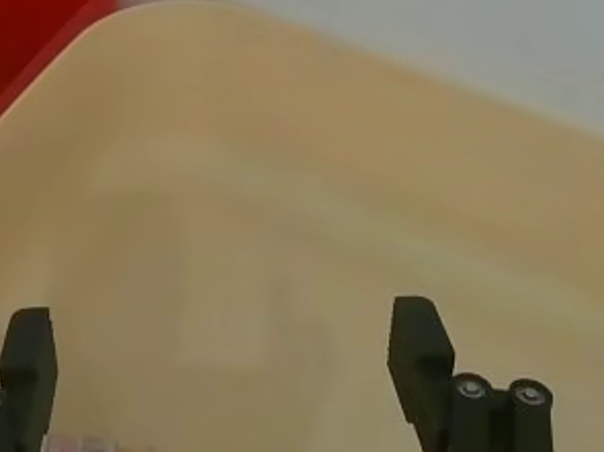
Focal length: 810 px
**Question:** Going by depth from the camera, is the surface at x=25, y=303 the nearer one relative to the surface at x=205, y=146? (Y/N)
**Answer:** Y

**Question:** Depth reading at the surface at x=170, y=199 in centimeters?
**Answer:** 32.2 centimetres

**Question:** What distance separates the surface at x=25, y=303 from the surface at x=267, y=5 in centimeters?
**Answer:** 14.2 centimetres

